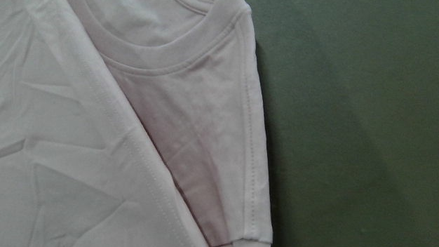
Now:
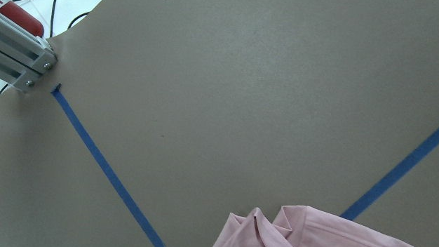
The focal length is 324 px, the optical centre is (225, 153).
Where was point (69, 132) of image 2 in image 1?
out of view
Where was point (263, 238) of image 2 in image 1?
out of view
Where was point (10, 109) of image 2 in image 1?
out of view
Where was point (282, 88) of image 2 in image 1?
out of view
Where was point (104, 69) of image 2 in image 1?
out of view
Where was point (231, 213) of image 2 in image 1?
out of view
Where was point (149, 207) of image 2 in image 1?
out of view
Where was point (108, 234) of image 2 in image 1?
out of view
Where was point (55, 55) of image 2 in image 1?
out of view
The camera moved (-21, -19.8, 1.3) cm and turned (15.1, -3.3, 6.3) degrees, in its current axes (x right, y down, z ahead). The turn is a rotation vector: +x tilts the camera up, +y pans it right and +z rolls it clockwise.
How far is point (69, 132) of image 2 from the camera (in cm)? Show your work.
In image 1: out of view, so can't triangulate
Depth by eye ≈ 39.5 cm
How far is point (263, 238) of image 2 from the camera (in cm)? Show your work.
In image 1: out of view, so can't triangulate
Depth by eye ≈ 29.8 cm
